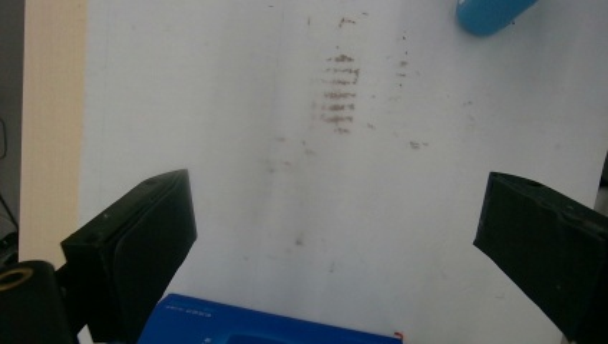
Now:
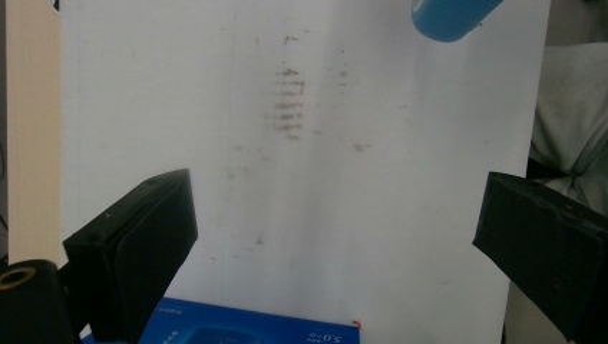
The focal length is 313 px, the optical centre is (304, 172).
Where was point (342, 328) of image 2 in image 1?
[383, 340]
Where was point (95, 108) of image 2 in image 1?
[122, 87]
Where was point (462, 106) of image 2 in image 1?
[533, 106]
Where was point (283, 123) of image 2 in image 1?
[332, 115]
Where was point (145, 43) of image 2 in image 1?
[182, 18]
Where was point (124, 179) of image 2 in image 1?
[150, 167]
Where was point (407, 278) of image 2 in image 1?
[458, 290]
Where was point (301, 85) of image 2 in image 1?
[356, 73]
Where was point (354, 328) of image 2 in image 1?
[396, 340]
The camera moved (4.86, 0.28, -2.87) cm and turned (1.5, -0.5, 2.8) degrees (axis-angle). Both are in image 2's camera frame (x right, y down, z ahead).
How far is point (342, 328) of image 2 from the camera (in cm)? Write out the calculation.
Match in image 1: (383, 340)
Lens distortion: small
Without the rotation = (383, 340) rotated by (-1.5, 0.5, -2.8) degrees = (396, 347)
Shift in x = 396 - 342 = 54 px
Pixels from centre = 396 - 304 = 92 px
Depth = (focal length · move right - pixels from centre · move ahead) / shift = (313 · 4.86 - 92 · (-2.87)) / 54 = (1521.18 - (-264.04)) / 54 = 1785.22 / 54 = 33.1 cm
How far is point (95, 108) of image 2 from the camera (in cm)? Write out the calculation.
Match in image 1: (122, 87)
Lens distortion: small
Without the rotation = (122, 87) rotated by (-1.5, 0.5, -2.8) degrees = (123, 105)
Shift in x = 123 - 95 = 28 px
Pixels from centre = 123 - 304 = -181 px
Depth = (focal length · move right - pixels from centre · move ahead) / shift = (313 · 4.86 - (-181) · (-2.87)) / 28 = (1521.18 - 519.47) / 28 = 1001.71 / 28 = 35.8 cm
